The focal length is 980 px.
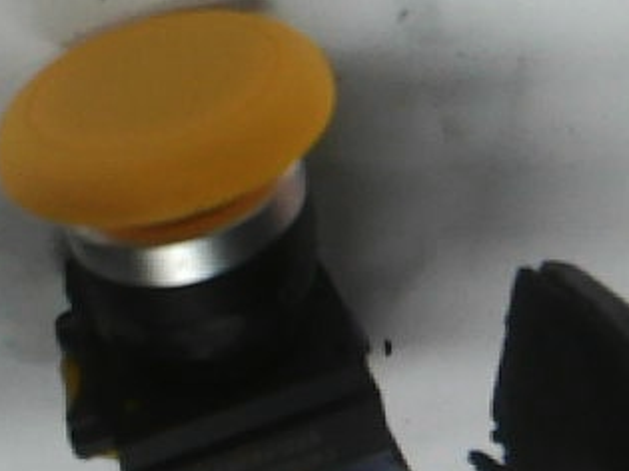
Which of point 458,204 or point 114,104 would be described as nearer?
point 114,104

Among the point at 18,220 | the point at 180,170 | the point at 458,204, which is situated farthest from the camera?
the point at 458,204

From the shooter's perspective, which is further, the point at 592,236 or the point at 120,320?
the point at 592,236

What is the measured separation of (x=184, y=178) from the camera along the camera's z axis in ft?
0.335

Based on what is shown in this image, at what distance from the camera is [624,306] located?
0.100 m

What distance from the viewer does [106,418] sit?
0.384ft

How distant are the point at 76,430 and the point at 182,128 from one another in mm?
40

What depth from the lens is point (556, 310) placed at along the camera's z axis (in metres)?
0.106

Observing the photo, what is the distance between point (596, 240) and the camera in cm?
16.0

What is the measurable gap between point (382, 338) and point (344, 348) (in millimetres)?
35

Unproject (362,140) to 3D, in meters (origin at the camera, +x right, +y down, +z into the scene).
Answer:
(0.007, -0.013, 0.139)

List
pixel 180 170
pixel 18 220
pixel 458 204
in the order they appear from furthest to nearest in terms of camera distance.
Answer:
pixel 458 204 → pixel 18 220 → pixel 180 170

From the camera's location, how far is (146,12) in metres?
0.120

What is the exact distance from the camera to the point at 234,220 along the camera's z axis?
0.107 m

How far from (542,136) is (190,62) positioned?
60 millimetres

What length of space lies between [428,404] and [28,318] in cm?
6.7

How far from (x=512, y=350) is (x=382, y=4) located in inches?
1.85

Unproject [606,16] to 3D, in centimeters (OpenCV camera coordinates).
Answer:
(4.2, -3.1, 14.0)

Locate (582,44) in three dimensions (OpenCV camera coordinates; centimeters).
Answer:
(3.8, -2.7, 14.1)

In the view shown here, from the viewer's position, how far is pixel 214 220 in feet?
0.345

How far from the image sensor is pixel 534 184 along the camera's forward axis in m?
0.151
